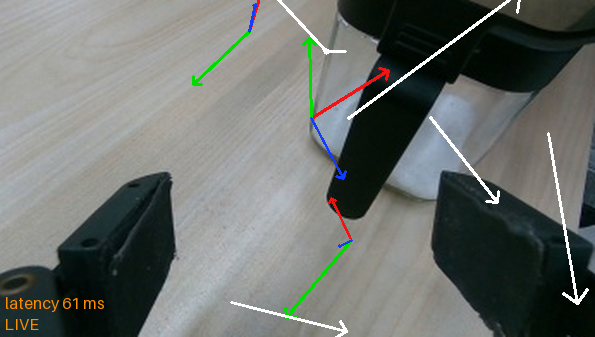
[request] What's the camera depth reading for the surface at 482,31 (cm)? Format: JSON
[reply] {"answer_cm": 9.2}
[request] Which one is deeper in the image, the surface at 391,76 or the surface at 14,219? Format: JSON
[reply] {"answer": "surface at 14,219"}
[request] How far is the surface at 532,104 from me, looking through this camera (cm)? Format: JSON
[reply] {"answer_cm": 22.4}
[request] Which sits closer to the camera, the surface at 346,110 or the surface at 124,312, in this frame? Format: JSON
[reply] {"answer": "surface at 124,312"}
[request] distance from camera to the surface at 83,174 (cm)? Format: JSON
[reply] {"answer_cm": 15.0}
